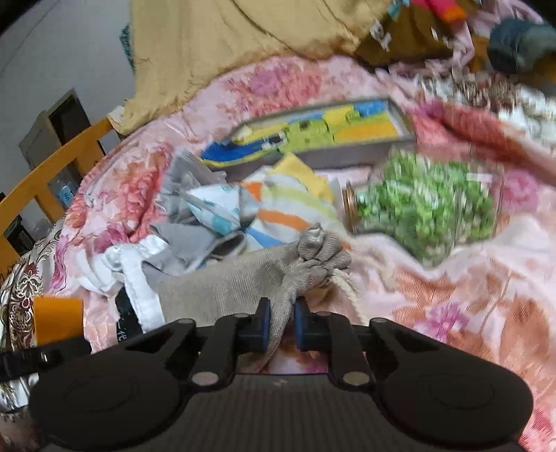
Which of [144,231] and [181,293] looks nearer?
[181,293]

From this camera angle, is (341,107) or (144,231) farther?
(341,107)

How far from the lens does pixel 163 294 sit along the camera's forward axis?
160mm

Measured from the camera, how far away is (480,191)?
18.0 cm

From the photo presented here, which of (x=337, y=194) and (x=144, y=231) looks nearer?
(x=337, y=194)

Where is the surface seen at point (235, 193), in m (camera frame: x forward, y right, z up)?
(0.240, -0.044, 0.045)

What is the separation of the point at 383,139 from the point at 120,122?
83.5cm

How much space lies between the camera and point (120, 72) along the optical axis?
1.014m

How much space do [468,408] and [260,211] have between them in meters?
0.216

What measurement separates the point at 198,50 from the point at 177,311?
1.000m

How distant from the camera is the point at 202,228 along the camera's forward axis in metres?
0.233

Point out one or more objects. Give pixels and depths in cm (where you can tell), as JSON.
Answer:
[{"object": "striped cloth", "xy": [278, 209], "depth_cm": 22.2}, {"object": "grey cloth bag", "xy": [222, 282], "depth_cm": 14.8}, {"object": "pale cord", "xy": [351, 289]}, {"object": "pink flowered blanket", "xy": [452, 296], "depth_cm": 16.7}]

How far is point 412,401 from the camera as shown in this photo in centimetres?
4.3

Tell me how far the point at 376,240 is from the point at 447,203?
0.076m

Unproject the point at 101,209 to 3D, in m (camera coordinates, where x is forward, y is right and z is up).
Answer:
(0.358, -0.307, 0.053)

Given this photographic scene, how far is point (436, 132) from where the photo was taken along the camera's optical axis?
1.128 ft

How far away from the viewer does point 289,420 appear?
0.042 meters

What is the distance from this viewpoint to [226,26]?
0.728m
